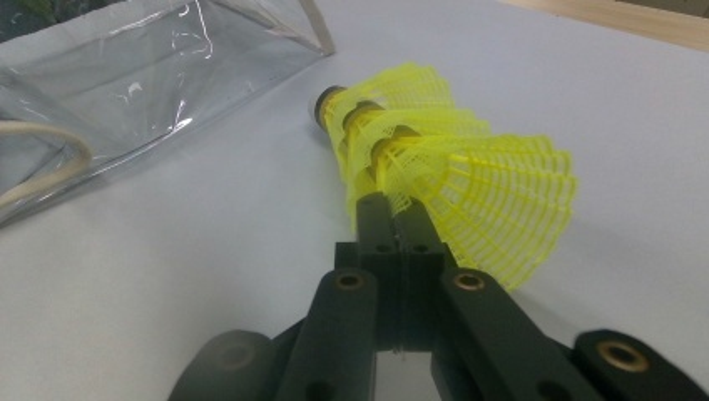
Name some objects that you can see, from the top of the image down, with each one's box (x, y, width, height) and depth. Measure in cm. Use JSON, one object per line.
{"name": "clear plastic bag", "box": [0, 0, 333, 224], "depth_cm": 27.0}
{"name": "yellow shuttlecock", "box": [316, 63, 259, 226], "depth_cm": 14.6}

